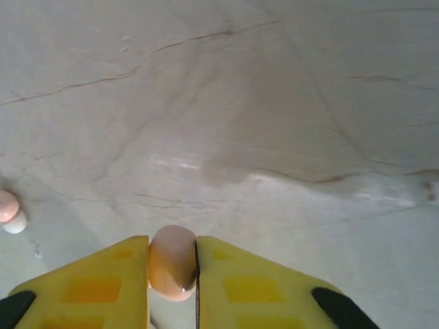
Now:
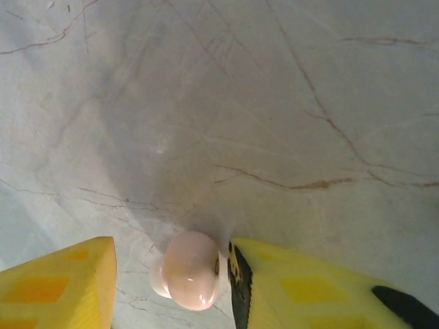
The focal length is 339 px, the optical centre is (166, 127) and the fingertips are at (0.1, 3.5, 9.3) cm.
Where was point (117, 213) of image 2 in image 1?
[168, 213]
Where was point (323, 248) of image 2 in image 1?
[338, 226]
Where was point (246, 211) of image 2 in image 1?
[280, 202]
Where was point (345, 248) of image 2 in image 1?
[355, 225]
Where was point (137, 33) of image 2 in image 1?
[196, 72]
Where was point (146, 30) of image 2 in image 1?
[204, 69]
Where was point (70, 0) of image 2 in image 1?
[141, 47]
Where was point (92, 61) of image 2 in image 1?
[156, 92]
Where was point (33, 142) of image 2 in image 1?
[93, 157]
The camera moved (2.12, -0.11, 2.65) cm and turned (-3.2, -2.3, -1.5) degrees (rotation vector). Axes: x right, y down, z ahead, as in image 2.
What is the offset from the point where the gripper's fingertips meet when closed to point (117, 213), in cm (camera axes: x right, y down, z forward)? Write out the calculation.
Match in image 1: (168, 213)
Lens distortion: small
Without the rotation = (168, 213) rotated by (3.2, 2.3, 1.5) degrees = (180, 193)
Disparity in x = 180 - 117 = 63 px
Pixels from centre = 180 - 166 = 14 px
Depth = (focal length * move right - pixels from centre * move ahead) / disparity = (339 * 2.12 - 14 * 2.65) / 63 = (718.68 - 37.1) / 63 = 681.58 / 63 = 10.8 cm
Right of the camera = (x - centre x) * depth / focal length = (117 - 166) * 10.8 / 339 = -1.6 cm
Down from the camera = (y - centre y) * depth / focal length = (213 - 127) * 10.8 / 339 = 2.7 cm
Offset = (right, down, depth) - fingertips = (-1.6, 2.7, 10.8) - (0.1, 3.5, 9.3) = (-1.7, -0.8, 1.5) cm
Between the fingers? no
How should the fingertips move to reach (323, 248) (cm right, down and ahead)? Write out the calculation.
Match in image 1: (338, 226)
Lens distortion: small
Without the rotation = (338, 226) rotated by (3.2, 2.3, 1.5) degrees = (350, 212)
Disparity in y = 212 - 248 = -36 px
Pixels from centre = 212 - 127 = 85 px
Depth = (focal length * move down - pixels from centre * move ahead) / disparity = (339 * (-0.11) - 85 * 2.65) / (-36) = (-37.29 - 225.25) / (-36) = -262.54 / (-36) = 7.3 cm
Right of the camera = (x - centre x) * depth / focal length = (323 - 166) * 7.3 / 339 = 3.4 cm
Down from the camera = (y - centre y) * depth / focal length = (248 - 127) * 7.3 / 339 = 2.6 cm
Offset = (right, down, depth) - fingertips = (3.4, 2.6, 7.3) - (0.1, 3.5, 9.3) = (3.3, -0.9, -2.0) cm
Between the fingers? maybe
